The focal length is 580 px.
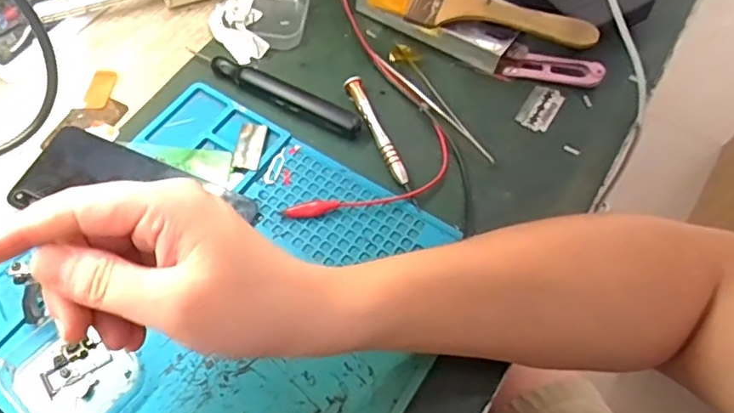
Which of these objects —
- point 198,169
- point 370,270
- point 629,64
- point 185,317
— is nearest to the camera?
point 185,317

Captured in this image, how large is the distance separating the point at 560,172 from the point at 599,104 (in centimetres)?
7.2

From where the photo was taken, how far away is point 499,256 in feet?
0.969

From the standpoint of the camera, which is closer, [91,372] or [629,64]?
[91,372]

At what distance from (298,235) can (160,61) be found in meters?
0.193

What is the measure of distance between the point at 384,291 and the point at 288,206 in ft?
0.461

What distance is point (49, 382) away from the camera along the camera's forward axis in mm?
299

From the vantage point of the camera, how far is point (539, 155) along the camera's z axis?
0.426m

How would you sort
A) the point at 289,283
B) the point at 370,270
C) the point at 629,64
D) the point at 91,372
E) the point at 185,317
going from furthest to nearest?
the point at 629,64
the point at 91,372
the point at 370,270
the point at 289,283
the point at 185,317

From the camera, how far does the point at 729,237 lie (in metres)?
0.339

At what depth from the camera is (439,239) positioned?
0.378 m

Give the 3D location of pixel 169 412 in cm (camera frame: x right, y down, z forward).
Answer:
(-10.9, 11.4, 30.3)

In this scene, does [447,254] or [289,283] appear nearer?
[289,283]

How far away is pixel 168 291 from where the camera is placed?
21.2 cm

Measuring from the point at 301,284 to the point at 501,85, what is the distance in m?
0.279

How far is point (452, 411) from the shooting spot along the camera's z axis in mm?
322

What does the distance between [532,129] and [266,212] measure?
0.664ft

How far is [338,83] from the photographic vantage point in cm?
43.6

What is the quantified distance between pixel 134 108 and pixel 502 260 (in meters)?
0.285

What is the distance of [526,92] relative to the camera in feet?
1.500

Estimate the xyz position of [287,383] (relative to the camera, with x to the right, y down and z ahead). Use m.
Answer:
(-0.045, 0.100, 0.319)

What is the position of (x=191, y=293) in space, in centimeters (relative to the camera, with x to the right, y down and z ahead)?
(-6.8, 3.4, 21.4)

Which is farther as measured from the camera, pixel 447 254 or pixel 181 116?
pixel 181 116
